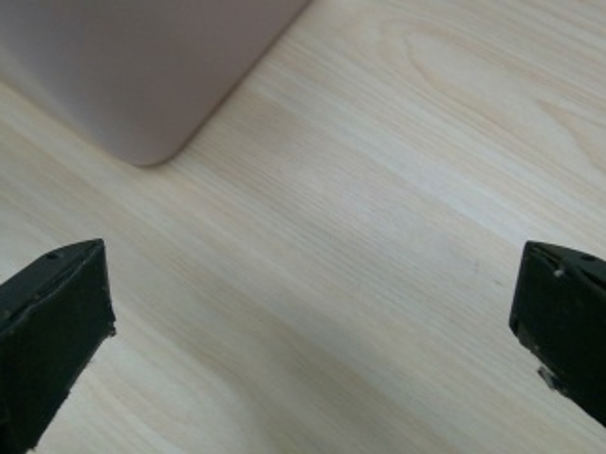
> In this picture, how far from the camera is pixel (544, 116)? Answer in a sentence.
The camera is 0.196 m from pixel (544, 116).
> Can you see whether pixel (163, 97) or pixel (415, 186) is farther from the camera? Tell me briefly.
Farther: pixel (415, 186)
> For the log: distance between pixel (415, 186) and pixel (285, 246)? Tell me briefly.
Just about 0.063 m.
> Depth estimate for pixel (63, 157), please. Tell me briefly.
0.183 m.
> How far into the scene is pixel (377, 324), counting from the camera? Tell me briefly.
Approximately 0.166 m.
